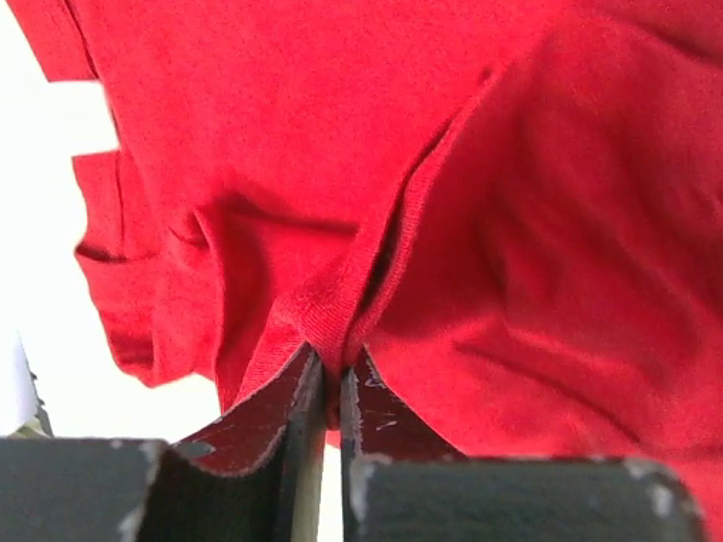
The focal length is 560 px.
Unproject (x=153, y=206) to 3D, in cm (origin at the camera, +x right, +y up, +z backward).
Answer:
(-8.5, 2.7, -22.9)

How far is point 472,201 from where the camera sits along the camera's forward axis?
0.163 m

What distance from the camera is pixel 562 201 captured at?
15.7 centimetres

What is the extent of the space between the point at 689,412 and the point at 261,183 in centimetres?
15.3

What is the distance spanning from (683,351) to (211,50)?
17.0 centimetres

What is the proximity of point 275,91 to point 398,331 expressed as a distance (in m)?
0.087

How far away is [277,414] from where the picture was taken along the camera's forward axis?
0.090 m

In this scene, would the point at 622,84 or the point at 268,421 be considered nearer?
the point at 268,421

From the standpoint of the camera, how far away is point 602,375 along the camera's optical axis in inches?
6.60

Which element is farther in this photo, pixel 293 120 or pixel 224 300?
pixel 224 300

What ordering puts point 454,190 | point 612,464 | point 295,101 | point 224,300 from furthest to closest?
point 224,300, point 295,101, point 454,190, point 612,464

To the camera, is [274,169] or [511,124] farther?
[274,169]

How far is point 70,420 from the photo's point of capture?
387 millimetres

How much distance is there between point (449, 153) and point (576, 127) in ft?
0.111

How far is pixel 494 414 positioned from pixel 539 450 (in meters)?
0.019

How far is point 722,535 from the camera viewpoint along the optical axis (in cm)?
3.0

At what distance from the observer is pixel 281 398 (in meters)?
0.097

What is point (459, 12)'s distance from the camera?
0.146 meters

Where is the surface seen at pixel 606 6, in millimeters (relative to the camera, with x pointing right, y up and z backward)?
(57, 62, -131)

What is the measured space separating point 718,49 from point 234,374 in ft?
0.626

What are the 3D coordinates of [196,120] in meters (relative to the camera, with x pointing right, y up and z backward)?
(-0.059, 0.054, -0.200)

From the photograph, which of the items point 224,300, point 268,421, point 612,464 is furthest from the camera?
point 224,300

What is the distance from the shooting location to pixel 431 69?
0.157 metres
